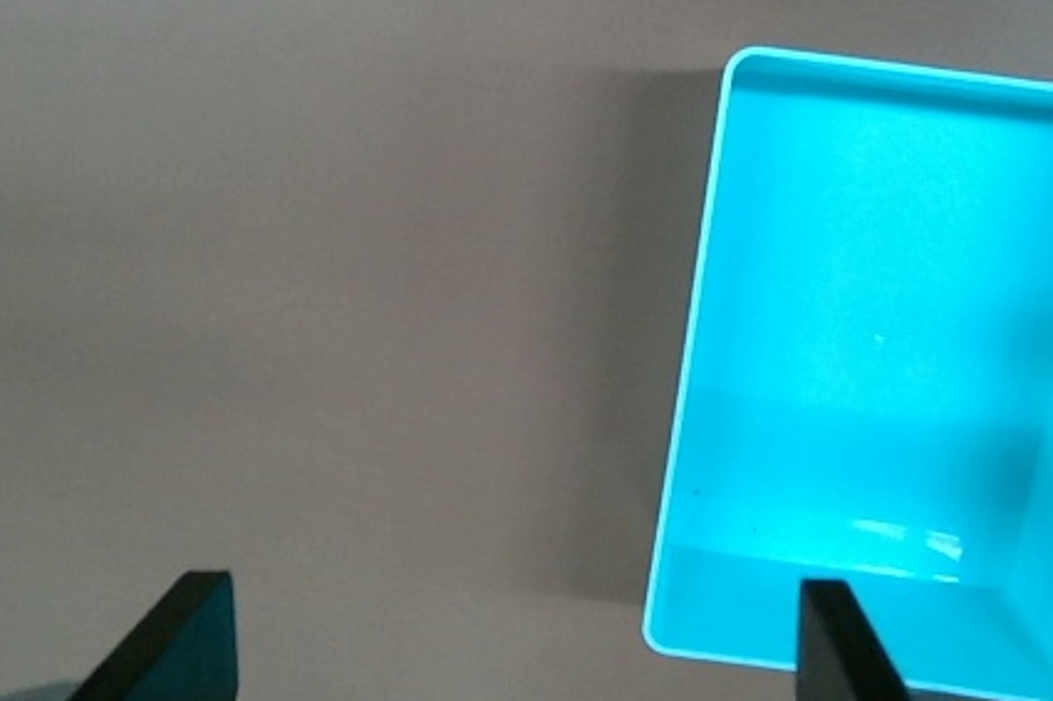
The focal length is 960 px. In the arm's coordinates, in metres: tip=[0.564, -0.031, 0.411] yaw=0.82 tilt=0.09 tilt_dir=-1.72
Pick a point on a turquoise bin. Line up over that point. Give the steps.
Turquoise bin: at (947, 278)
Going straight down, the gripper lands at: (612, 238)
Offset right in the image ≈ 0.187 m
Offset up in the image ≈ -0.022 m
Image right, in the arm's axes = (cos(yaw), sin(yaw)) = (cos(0.82), sin(0.82)) = (0.682, 0.731)
Image up, in the arm's axes = (-sin(yaw), cos(yaw)) = (-0.731, 0.682)
Move = offset right × image right + offset up × image up = 0.187 × (0.682, 0.731) + (-0.022) × (-0.731, 0.682) = (0.144, 0.122) m
New position = tip + move = (0.564, -0.031) + (0.144, 0.122) = (0.708, 0.091) m
Distance to move = √(0.144² + 0.122²) = 0.189 m
Lined up already (within 0.02 m)? 0.189 ≥ 0.02, so no
